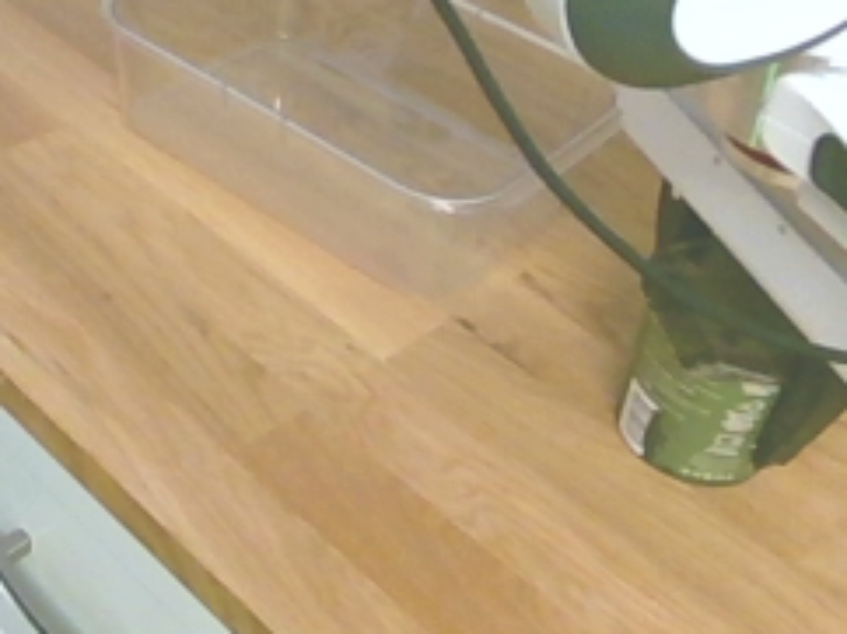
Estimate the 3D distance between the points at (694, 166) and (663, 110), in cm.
3.0
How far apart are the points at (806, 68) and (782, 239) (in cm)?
8.9
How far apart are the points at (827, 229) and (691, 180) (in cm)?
8.4
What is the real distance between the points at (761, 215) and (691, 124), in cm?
5.3
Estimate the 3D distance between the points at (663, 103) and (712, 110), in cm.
8.3
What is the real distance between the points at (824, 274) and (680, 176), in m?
0.094
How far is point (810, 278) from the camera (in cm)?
51.5
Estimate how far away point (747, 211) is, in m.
0.545
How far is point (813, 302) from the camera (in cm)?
51.7
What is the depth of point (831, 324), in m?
0.509
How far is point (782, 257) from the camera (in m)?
0.530
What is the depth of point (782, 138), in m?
0.477
